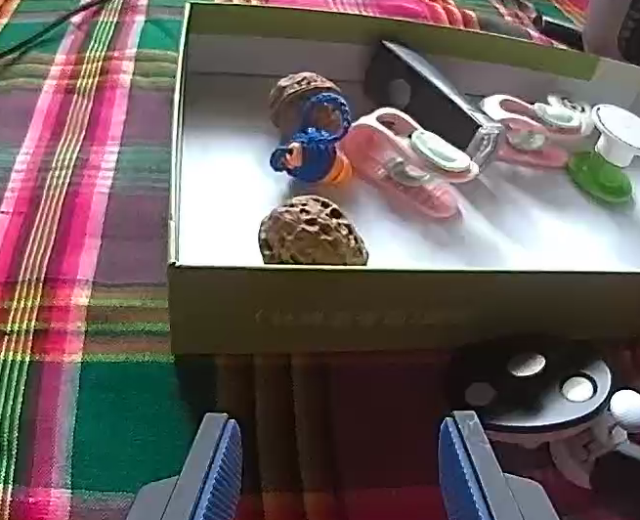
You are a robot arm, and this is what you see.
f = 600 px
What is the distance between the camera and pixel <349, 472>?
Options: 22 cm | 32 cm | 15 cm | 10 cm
15 cm
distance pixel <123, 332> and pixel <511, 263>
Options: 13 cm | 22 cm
13 cm
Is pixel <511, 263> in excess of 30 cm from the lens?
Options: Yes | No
No
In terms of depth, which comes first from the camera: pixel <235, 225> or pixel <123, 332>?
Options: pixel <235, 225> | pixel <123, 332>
pixel <123, 332>
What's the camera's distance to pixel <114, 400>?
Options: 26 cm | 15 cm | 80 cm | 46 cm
15 cm
